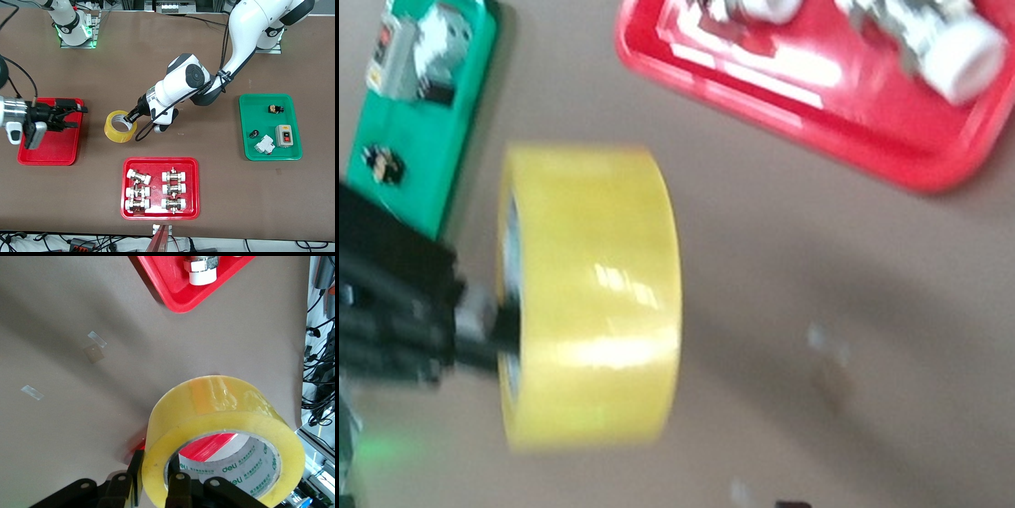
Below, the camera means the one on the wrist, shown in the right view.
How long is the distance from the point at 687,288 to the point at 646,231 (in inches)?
11.00

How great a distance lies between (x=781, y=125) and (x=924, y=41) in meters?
0.117

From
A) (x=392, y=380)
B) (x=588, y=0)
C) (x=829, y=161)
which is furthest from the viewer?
(x=588, y=0)

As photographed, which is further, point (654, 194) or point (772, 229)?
point (772, 229)

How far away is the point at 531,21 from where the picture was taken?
0.731m

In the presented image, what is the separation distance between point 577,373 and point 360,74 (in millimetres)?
944

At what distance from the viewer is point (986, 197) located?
40.6 centimetres

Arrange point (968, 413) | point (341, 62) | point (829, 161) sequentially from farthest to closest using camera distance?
point (341, 62), point (829, 161), point (968, 413)

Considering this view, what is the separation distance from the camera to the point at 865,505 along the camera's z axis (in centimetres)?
44.2

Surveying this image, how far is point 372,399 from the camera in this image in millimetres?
932

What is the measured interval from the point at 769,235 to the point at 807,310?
61 millimetres

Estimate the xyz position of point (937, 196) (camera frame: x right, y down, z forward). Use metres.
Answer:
(0.151, -0.034, 0.425)

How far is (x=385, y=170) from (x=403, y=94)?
11.1 cm

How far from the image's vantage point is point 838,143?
44.8 centimetres

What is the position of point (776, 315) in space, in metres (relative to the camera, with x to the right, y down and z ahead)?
(0.068, 0.042, 0.497)

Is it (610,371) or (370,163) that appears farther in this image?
(370,163)

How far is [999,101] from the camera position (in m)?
0.376

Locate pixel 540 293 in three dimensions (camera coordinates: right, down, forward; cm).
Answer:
(-5.2, 1.5, 26.6)

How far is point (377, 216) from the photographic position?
0.304 m

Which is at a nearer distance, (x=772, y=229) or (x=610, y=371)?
(x=610, y=371)

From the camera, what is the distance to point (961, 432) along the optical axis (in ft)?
1.336

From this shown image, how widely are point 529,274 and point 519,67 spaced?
0.531 meters

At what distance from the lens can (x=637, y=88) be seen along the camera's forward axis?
61.0 cm
